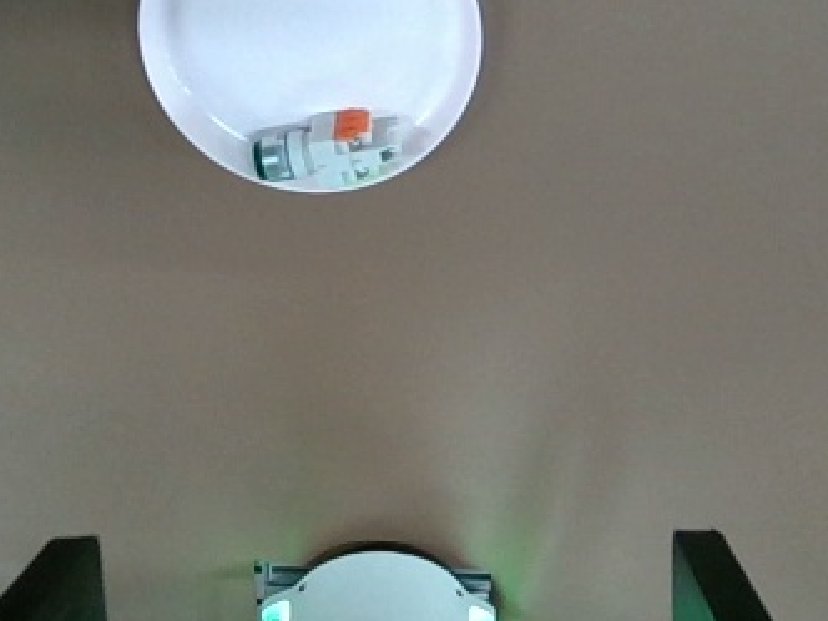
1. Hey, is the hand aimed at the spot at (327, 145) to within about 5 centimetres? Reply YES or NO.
NO
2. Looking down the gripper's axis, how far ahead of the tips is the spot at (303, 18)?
38.2 centimetres
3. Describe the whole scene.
A white dish sits on a plain brownish surface at the top of the view, holding a small white device with an orange part and a metallic end. Along the bottom edge are parts of the gripper, with two dark fingers at the corners and a pale rounded piece between them. A faint green glow falls on the surface near the gripper.
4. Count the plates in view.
One plate
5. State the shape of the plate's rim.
Rounded, like a circle
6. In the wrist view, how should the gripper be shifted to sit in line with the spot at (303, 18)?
left by 6.7 centimetres, up by 11.4 centimetres
